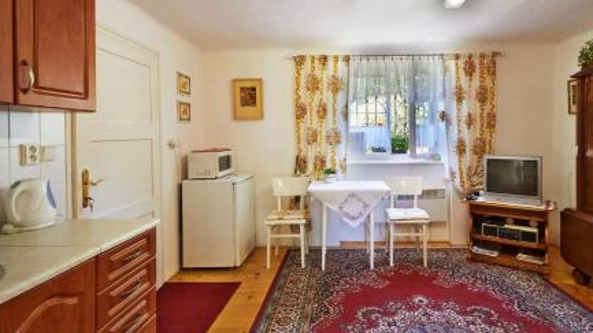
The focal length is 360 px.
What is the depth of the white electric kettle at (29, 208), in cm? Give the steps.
Edge pixels: (4, 205), (56, 205)
True size: about 22.9 cm
Size in the image = 56 - 4 = 52 px
Depth = focal length * true size / size in the image = 360 * 22.9 / 52 = 158.5 cm
